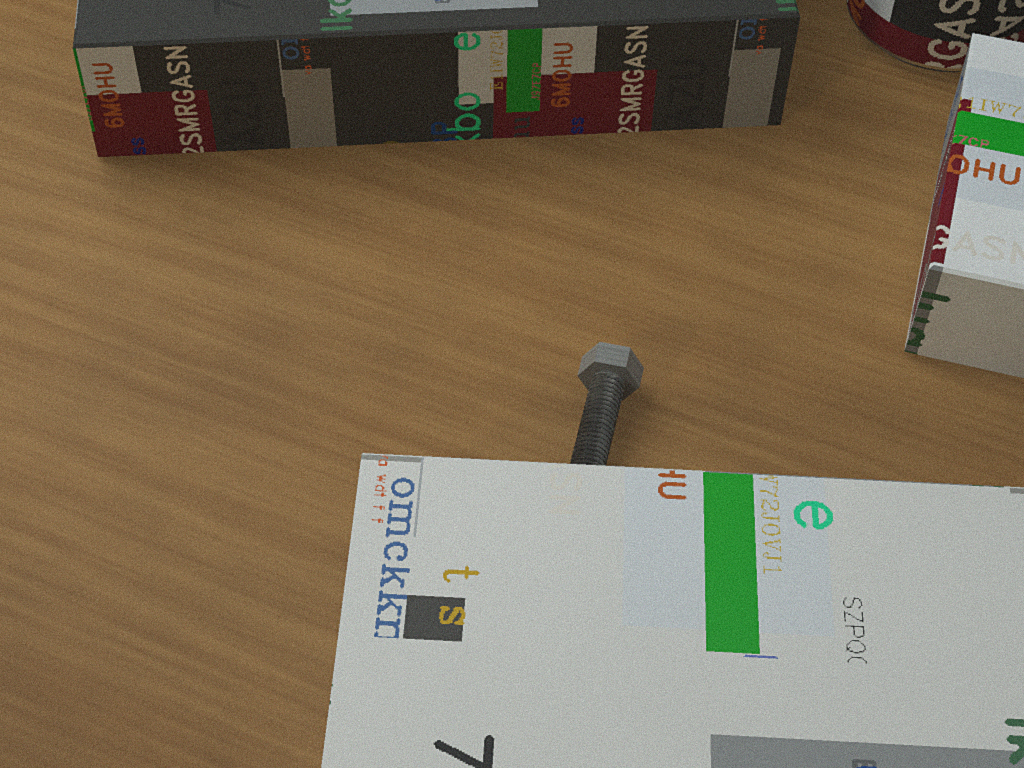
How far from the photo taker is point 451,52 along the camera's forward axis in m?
0.435

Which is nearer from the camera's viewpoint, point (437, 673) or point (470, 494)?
point (437, 673)

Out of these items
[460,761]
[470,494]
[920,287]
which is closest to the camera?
[460,761]

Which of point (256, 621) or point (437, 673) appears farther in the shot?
point (256, 621)

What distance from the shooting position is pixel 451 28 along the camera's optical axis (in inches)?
16.92

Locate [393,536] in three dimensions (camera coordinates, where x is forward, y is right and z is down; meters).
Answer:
(0.350, -0.023, 0.030)

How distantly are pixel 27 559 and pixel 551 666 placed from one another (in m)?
0.121

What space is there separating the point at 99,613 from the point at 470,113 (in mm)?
161

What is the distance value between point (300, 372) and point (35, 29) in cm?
14.3

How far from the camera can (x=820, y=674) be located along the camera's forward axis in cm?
33.3

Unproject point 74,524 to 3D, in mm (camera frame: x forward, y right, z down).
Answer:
(385, -95, 30)

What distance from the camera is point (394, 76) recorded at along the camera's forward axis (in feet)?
1.442

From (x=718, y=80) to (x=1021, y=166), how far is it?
80 mm

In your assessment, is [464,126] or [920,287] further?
[464,126]

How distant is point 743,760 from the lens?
1.055 ft

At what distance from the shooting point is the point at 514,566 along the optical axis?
1.136ft

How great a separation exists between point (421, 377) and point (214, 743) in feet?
0.331

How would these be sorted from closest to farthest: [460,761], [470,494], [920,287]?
[460,761], [470,494], [920,287]

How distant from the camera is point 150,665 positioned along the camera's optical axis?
1.194 feet

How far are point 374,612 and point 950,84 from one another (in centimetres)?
23.4

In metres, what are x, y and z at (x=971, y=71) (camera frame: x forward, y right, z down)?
(0.434, 0.112, -0.076)

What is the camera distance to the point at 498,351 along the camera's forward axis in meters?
0.417

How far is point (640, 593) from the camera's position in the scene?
1.125 feet
